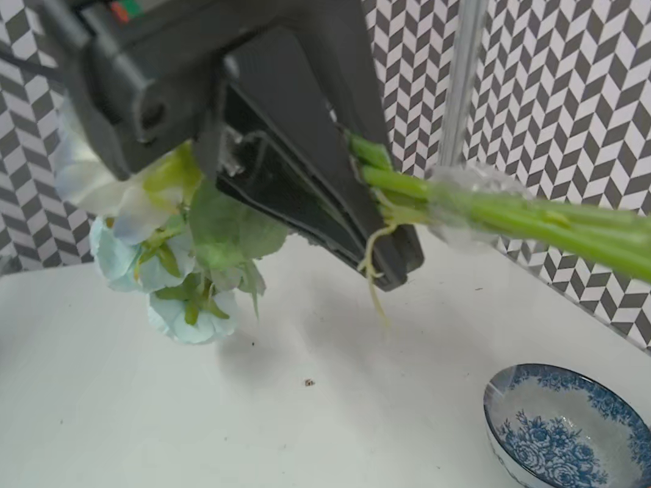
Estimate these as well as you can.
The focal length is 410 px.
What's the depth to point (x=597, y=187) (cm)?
approximately 51.5 centimetres
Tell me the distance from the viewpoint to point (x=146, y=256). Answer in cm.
approximately 27.1 centimetres
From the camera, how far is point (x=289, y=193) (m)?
approximately 0.155 metres
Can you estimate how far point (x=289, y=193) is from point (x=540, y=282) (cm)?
approximately 55.7 centimetres
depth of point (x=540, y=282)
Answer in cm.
approximately 59.9 centimetres
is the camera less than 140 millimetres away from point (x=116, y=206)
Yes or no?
no
